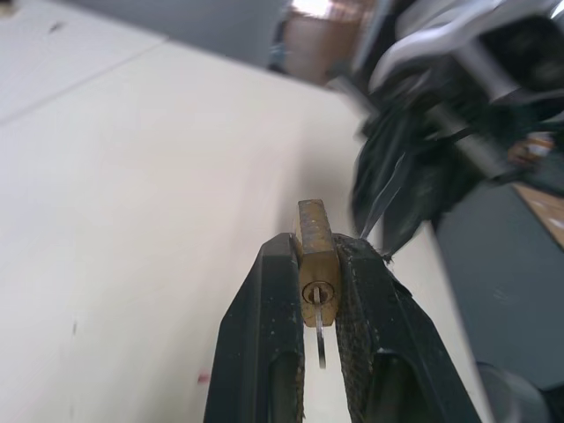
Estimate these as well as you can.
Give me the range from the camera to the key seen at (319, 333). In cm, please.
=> 8.9 centimetres.
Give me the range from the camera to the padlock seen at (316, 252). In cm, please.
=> 8.4 centimetres.
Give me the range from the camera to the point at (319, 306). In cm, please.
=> 8.8 centimetres.
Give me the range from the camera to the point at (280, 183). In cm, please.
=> 31.5 centimetres.
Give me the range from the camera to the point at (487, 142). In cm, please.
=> 15.2 centimetres.
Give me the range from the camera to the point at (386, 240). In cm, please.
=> 14.0 centimetres.
